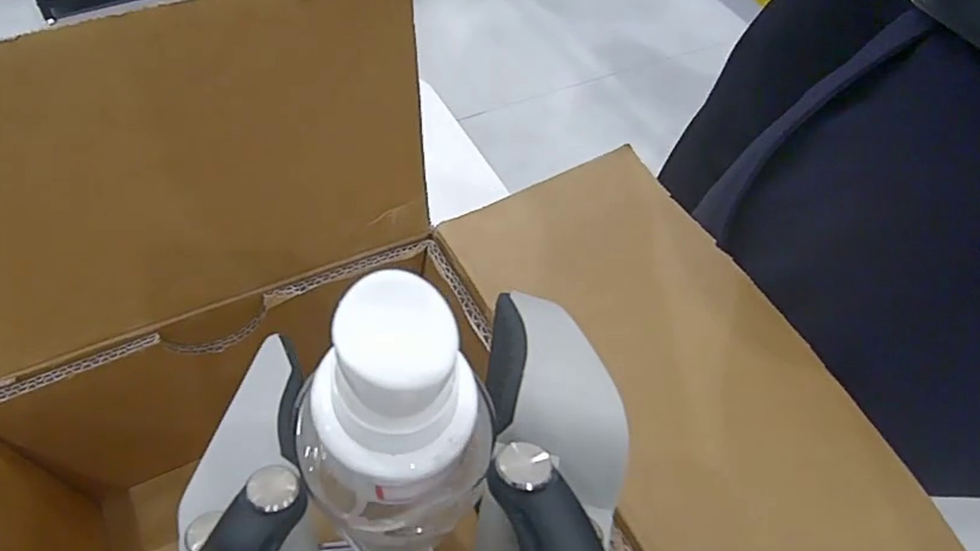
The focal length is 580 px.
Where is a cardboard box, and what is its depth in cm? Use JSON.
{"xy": [84, 216], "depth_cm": 20.9}
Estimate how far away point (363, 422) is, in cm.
8.5
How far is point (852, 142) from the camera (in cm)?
25.6
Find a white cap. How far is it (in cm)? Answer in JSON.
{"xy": [392, 392], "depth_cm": 7.8}
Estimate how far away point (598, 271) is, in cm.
27.4
